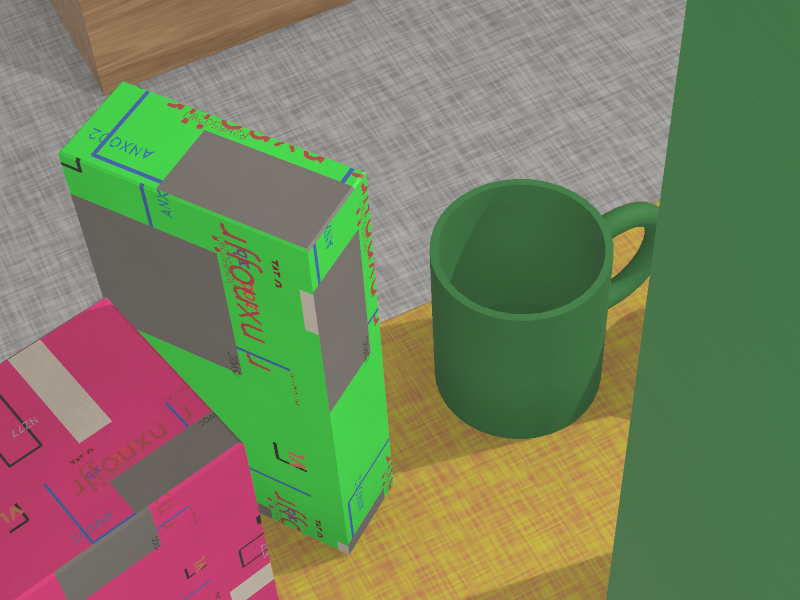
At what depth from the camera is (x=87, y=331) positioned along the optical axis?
39.4 cm

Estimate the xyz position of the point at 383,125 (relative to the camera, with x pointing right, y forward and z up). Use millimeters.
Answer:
(-20, 1919, 212)

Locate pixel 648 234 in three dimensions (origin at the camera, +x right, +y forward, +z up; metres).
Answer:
(0.099, 0.631, 0.026)

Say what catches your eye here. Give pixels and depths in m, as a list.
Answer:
- mug (527, 272): 0.651 m

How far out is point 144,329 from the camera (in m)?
0.546

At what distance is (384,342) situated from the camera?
2.176 ft

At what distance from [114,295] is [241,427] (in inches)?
2.68

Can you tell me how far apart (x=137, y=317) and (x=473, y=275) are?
159 mm

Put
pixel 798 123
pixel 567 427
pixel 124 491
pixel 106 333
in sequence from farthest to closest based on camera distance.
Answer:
pixel 567 427 > pixel 106 333 > pixel 124 491 > pixel 798 123

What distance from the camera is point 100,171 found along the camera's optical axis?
1.580 feet

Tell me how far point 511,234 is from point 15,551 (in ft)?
1.038

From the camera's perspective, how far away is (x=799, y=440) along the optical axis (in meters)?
0.361

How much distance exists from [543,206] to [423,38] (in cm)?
142.5

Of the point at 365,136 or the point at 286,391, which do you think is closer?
the point at 286,391

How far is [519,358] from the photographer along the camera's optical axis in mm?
587

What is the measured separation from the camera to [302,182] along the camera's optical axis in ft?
1.555

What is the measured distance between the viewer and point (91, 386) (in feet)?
1.259

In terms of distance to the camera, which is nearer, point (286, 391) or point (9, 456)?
point (9, 456)
